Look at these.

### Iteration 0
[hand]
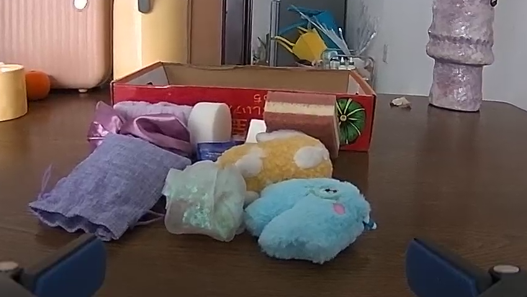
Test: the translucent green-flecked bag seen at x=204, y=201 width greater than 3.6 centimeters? yes

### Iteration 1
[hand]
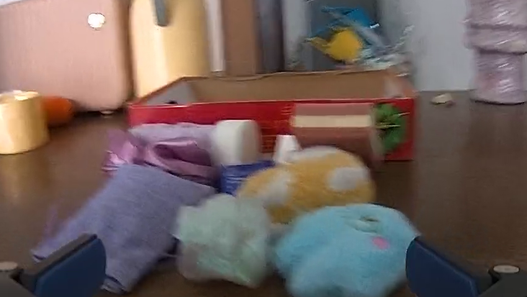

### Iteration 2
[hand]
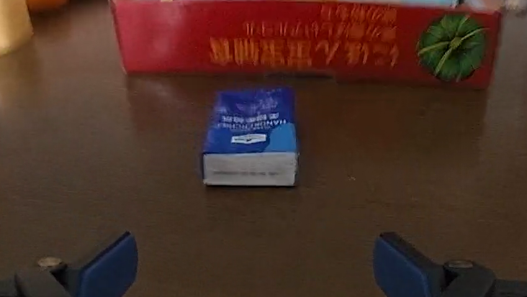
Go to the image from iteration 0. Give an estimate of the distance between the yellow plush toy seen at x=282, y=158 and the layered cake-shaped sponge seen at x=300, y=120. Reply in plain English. About 8.5 centimeters apart.
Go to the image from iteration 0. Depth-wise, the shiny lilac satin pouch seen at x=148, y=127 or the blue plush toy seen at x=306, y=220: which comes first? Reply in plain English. The blue plush toy is in front.
